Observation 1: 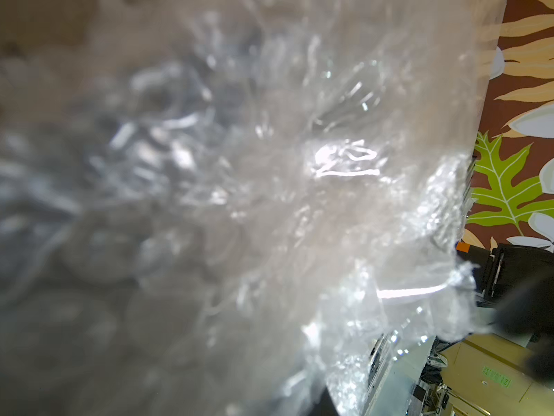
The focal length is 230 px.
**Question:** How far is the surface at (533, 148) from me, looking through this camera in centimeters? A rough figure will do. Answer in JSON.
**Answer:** {"value_cm": 44}

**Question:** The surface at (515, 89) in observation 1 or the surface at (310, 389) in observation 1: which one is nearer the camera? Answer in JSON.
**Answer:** {"value": "surface at (310, 389) in observation 1"}

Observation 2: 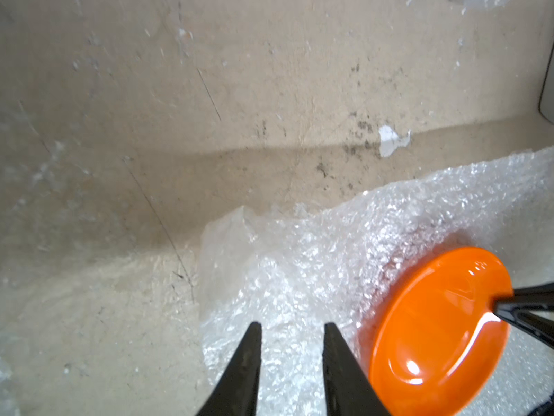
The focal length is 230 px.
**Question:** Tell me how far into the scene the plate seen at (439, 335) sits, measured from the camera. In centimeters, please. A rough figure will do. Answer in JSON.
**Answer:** {"value_cm": 21}

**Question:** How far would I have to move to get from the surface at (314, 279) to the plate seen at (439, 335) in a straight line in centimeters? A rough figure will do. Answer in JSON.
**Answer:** {"value_cm": 14}

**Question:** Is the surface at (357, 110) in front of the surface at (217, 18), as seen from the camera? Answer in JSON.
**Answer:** {"value": false}

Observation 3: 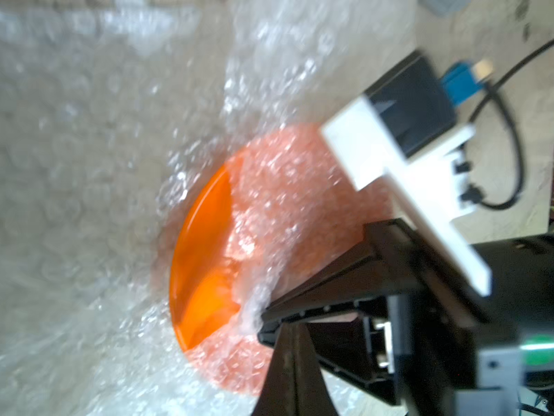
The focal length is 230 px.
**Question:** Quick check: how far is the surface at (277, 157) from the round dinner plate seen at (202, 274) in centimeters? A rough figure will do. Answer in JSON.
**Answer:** {"value_cm": 7}

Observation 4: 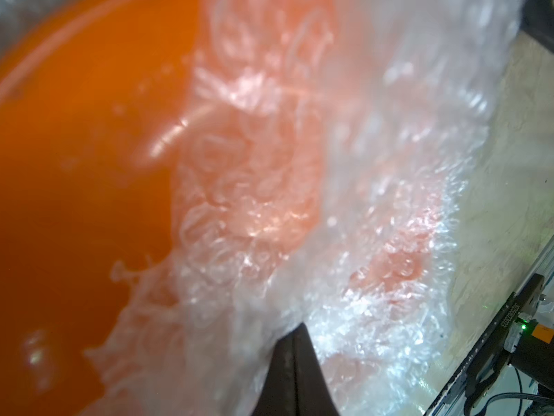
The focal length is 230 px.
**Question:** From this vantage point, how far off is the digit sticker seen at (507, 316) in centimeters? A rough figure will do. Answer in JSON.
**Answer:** {"value_cm": 28}

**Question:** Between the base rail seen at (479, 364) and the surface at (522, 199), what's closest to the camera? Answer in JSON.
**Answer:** {"value": "surface at (522, 199)"}

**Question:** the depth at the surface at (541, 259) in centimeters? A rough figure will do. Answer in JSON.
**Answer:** {"value_cm": 31}

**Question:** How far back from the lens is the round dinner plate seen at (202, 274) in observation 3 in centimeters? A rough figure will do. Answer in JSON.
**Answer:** {"value_cm": 12}

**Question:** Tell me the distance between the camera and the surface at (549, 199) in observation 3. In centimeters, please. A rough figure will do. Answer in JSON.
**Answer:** {"value_cm": 41}

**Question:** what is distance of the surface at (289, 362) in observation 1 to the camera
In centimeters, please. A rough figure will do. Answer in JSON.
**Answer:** {"value_cm": 8}

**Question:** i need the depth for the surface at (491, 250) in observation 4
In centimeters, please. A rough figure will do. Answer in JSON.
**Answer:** {"value_cm": 20}

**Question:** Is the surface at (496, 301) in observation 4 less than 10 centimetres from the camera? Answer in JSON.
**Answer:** {"value": false}

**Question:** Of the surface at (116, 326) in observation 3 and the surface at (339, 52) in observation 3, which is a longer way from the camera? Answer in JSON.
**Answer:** {"value": "surface at (339, 52) in observation 3"}

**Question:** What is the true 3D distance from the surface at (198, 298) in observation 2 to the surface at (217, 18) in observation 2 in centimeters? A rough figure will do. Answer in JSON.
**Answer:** {"value_cm": 14}

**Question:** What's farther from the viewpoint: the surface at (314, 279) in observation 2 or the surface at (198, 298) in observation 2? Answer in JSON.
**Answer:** {"value": "surface at (314, 279) in observation 2"}

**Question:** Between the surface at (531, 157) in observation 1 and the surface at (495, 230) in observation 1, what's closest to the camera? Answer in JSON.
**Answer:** {"value": "surface at (531, 157) in observation 1"}

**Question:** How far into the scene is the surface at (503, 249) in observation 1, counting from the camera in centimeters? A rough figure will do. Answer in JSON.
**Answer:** {"value_cm": 31}

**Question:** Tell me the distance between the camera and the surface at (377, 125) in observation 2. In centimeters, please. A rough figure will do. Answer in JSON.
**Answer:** {"value_cm": 16}

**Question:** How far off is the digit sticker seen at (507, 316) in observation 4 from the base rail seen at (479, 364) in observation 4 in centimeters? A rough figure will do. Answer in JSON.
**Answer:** {"value_cm": 7}

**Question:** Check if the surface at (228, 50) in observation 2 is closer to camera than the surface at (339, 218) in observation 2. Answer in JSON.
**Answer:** {"value": true}

